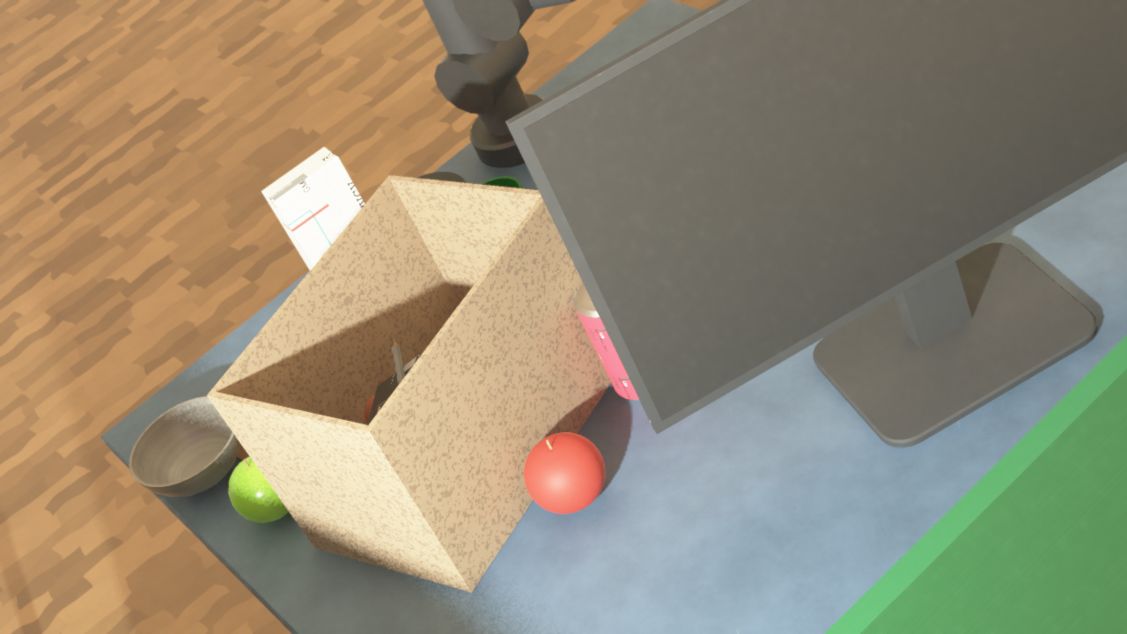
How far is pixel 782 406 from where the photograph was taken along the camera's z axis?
1599 mm

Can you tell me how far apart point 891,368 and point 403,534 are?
1.528ft

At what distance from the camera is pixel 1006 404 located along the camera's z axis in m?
1.502

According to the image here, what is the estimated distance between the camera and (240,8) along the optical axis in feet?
15.137

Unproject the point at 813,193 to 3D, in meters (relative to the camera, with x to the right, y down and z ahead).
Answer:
(0.206, -0.102, 1.421)

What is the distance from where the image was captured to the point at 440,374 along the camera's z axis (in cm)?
149.5

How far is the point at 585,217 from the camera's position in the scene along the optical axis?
1351 millimetres

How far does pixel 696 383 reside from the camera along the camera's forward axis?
1.483 metres

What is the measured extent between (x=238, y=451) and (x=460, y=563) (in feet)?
1.184

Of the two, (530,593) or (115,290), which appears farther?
(115,290)

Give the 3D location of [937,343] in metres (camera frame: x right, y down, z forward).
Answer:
(0.340, 0.024, 1.571)

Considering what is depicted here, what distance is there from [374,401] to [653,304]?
334 mm

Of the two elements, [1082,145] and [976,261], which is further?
[976,261]

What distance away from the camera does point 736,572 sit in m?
1.476

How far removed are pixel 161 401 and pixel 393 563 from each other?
0.473 metres

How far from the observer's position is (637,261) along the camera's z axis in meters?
1.391

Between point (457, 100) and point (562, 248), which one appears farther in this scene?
point (457, 100)
